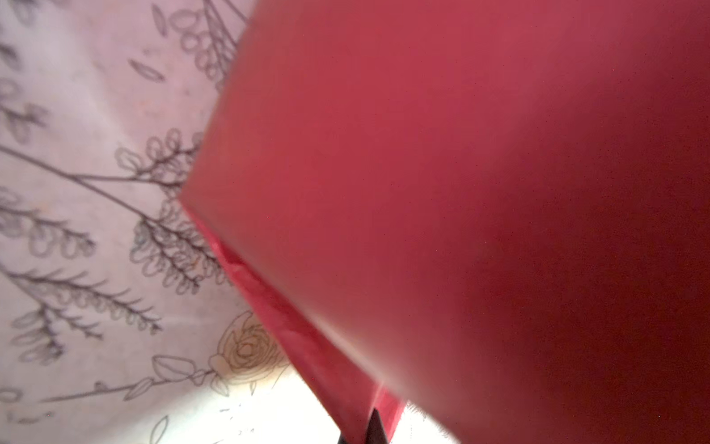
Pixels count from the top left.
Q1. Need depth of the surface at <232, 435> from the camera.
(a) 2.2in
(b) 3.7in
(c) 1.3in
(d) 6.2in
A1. b

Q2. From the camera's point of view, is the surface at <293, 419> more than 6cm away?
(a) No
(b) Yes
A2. b

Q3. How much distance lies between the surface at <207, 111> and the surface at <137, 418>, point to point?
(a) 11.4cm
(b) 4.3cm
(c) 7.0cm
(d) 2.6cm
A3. c

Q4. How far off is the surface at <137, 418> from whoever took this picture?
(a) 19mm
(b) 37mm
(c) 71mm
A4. c

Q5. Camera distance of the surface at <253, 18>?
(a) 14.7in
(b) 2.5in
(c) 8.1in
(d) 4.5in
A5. b

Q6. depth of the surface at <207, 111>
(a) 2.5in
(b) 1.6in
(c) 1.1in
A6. a

